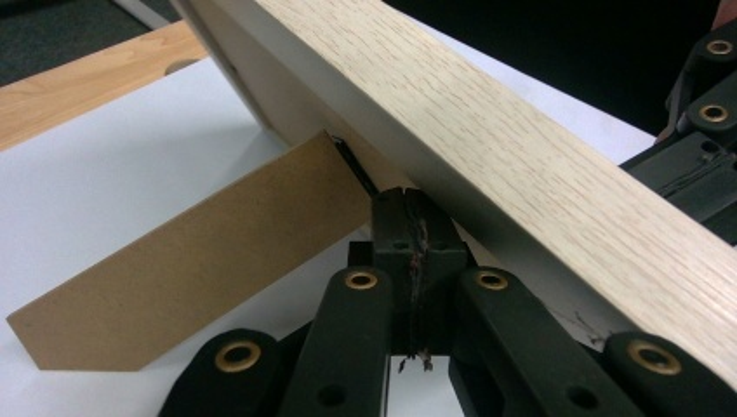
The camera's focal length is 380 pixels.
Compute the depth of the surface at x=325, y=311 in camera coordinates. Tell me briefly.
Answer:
It's 6.5 cm away.
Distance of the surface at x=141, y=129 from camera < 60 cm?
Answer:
Yes.
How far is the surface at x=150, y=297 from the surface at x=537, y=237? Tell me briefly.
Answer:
roughly 18.4 cm
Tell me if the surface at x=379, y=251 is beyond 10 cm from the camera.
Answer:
No.
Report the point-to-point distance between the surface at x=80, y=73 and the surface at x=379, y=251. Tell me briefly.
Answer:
About 40.4 cm, straight-line.
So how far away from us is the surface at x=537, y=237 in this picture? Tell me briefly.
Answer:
8.5 cm, roughly.
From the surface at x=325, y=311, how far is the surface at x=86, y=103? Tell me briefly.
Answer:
Close to 37.3 cm.
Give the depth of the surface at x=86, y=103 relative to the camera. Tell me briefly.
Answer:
32.8 cm or so.
